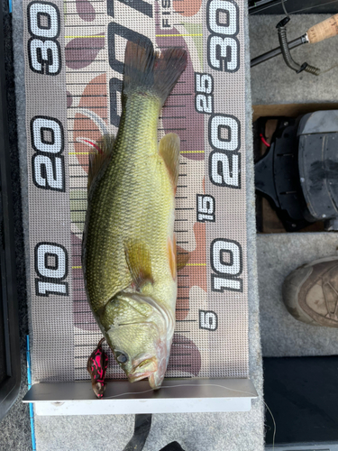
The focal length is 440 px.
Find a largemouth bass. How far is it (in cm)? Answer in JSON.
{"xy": [136, 220], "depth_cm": 36.9}
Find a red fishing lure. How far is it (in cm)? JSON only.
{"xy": [98, 369], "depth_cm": 40.6}
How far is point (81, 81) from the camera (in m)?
0.428
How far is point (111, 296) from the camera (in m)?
0.366
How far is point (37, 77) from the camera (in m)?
0.428
